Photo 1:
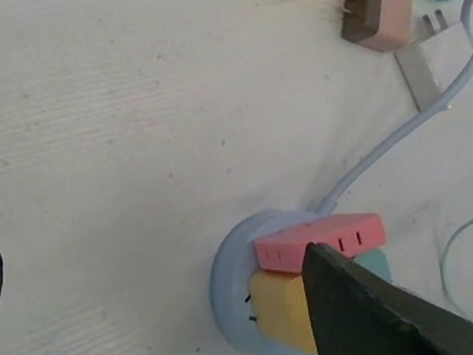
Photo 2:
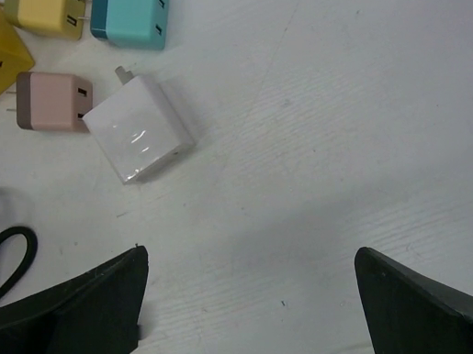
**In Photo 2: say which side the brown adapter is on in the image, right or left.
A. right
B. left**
B

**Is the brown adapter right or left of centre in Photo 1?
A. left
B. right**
B

